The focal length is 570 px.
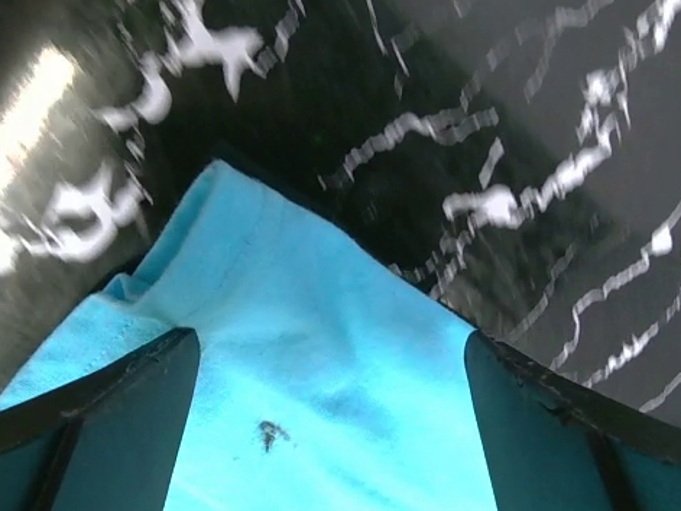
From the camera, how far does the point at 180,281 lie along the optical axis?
0.141 metres

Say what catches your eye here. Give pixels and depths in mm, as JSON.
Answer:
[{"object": "cloth", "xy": [291, 267], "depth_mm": 144}]

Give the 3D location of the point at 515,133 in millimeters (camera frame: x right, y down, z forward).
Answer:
(46, -32, 149)

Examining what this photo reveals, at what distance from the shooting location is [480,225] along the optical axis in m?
0.156

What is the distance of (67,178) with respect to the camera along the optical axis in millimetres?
131

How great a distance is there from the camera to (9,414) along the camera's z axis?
85mm

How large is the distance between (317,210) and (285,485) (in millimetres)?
86

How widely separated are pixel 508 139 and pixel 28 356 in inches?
5.43

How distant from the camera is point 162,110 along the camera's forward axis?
0.130 meters

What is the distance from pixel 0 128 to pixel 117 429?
75mm

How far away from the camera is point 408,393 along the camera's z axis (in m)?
0.164

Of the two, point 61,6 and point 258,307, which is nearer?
point 61,6

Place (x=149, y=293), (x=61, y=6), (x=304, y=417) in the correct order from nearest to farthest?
(x=61, y=6) → (x=149, y=293) → (x=304, y=417)

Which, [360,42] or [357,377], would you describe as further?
[357,377]

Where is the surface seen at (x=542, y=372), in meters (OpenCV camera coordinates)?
(0.040, 0.023, 0.109)

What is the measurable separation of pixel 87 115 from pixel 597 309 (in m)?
0.153

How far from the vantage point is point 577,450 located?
8.3cm

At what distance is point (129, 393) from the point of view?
0.102m
